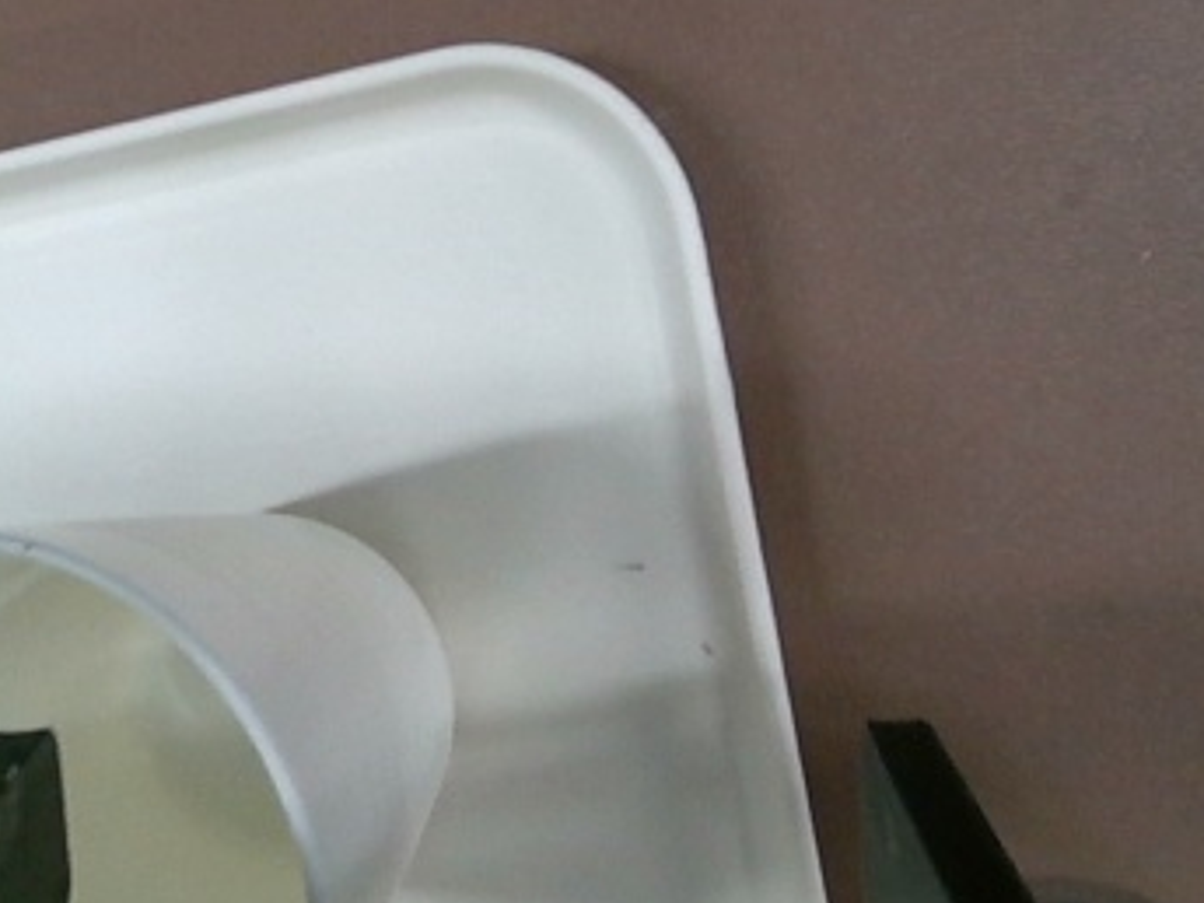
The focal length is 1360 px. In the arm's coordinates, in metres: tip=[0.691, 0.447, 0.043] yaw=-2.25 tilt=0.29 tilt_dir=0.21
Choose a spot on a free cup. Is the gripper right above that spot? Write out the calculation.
Free cup: pixel (236, 677)
Going straight down, the gripper lands at: (539, 667)
Error right in the image: about -0.013 m
Error up in the image: about 0.016 m
Image right, in the arm's axes = (cos(yaw), sin(yaw)) = (cos(-2.25), sin(-2.25)) = (-0.628, -0.778)
Image up, in the arm's axes = (-sin(yaw), cos(yaw)) = (0.778, -0.628)
Move = error right * image right + error up * image up = -0.013 * (-0.628, -0.778) + 0.016 * (0.778, -0.628) = (0.021, 0.000) m
Goal = tip + move = (0.691, 0.447) + (0.021, 0.000) = (0.712, 0.447) m
Length of the move = sqrt(0.021^2 + 0.000^2) = 0.021 m
Lined up (within 0.02 m)? 0.021 >= 0.02, so no
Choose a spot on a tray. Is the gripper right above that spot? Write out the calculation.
Tray: pixel (397, 299)
Going straight down, the gripper lands at: (539, 667)
Error right in the image: about -0.022 m
Error up in the image: about 0.056 m
Image right, in the arm's axes = (cos(yaw), sin(yaw)) = (cos(-2.25), sin(-2.25)) = (-0.628, -0.778)
Image up, in the arm's axes = (-sin(yaw), cos(yaw)) = (0.778, -0.628)
Move = error right * image right + error up * image up = -0.022 * (-0.628, -0.778) + 0.056 * (0.778, -0.628) = (0.057, -0.018) m
Goal = tip + move = (0.691, 0.447) + (0.057, -0.018) = (0.748, 0.429) m
Length of the move = sqrt(0.057^2 + (-0.018)^2) = 0.060 m
Lined up (within 0.02 m)? 0.060 >= 0.02, so no
